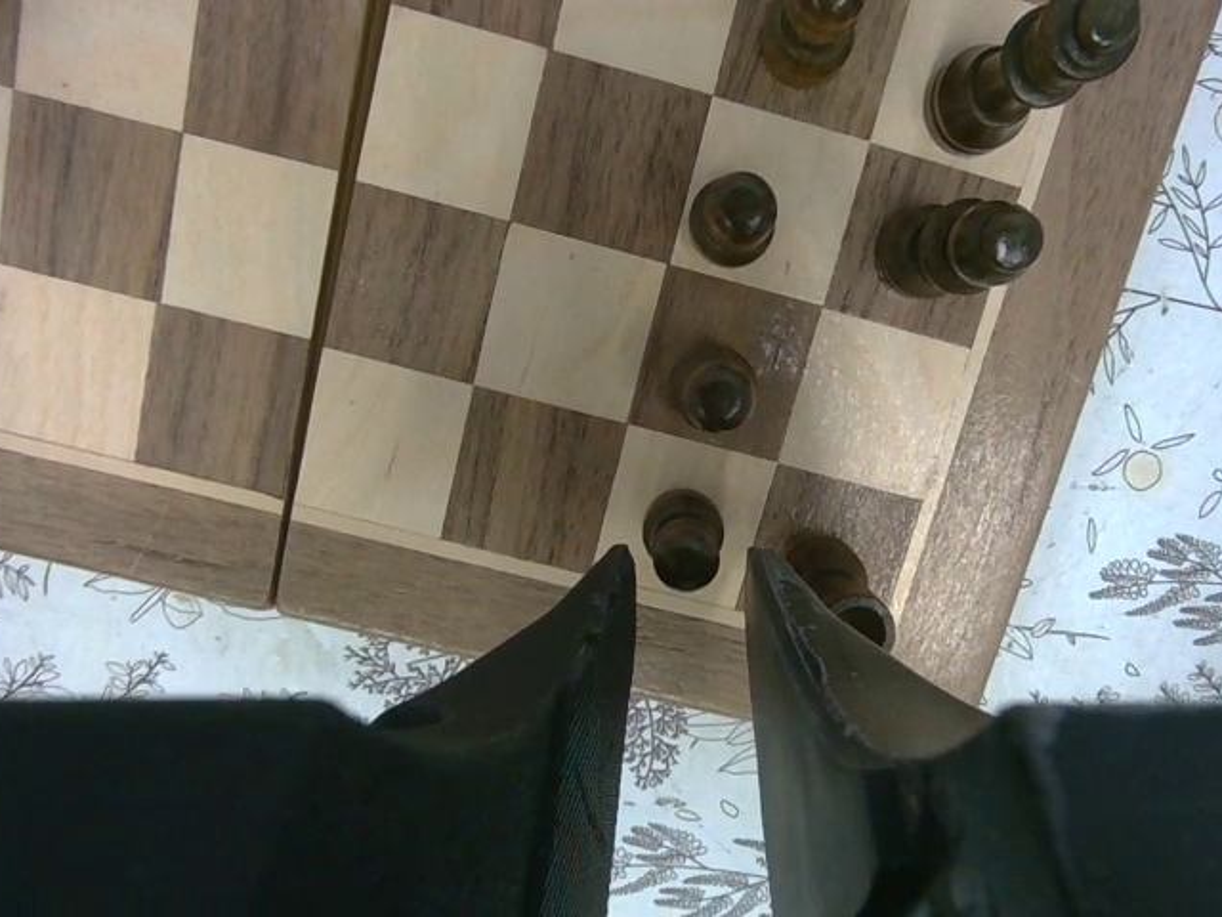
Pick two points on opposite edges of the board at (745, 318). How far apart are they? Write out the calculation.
Physical size: about 14.3 cm
Opposite edges: (339, 251), (1091, 376)
Apparent size = sqrt((1091 - 339)^2 + (376 - 251)^2) = 762 px
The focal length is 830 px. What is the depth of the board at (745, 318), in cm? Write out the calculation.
Depth = focal length * physical size / apparent size = 830 * 14.3 / 762 = 15.6 cm
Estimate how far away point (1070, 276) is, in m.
0.156
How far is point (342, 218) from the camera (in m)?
0.151
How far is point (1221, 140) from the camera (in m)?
0.176
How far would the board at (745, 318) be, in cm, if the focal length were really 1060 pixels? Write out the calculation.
Depth = focal length * physical size / apparent size = 1060 * 14.3 / 762 = 19.9 cm
